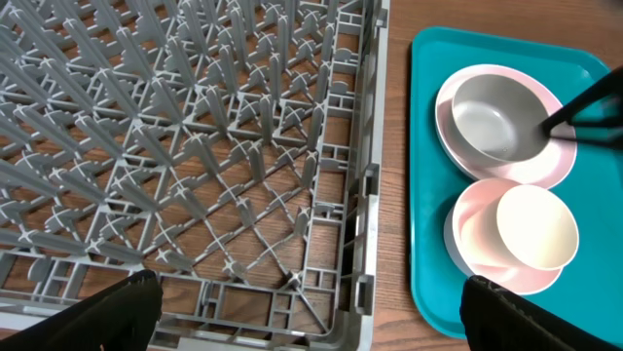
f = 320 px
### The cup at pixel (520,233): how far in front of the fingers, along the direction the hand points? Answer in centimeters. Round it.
16 centimeters along the approach axis.

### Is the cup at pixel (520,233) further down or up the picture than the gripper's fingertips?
The cup at pixel (520,233) is further up in the picture.

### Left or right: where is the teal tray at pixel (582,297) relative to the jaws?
Right.

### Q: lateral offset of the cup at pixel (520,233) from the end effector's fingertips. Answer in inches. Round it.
It comes to 7 inches right.

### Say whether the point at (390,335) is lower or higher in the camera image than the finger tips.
In the camera image, the point at (390,335) appears lower than the finger tips.

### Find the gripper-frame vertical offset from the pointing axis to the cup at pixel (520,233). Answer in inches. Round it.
It's 4 inches down in the gripper's frame.

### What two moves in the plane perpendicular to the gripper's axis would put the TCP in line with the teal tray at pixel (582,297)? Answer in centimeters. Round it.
You'd move 30 centimeters right and 21 centimeters down.

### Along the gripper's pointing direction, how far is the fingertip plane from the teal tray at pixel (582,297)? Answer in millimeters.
It's 187 millimeters.

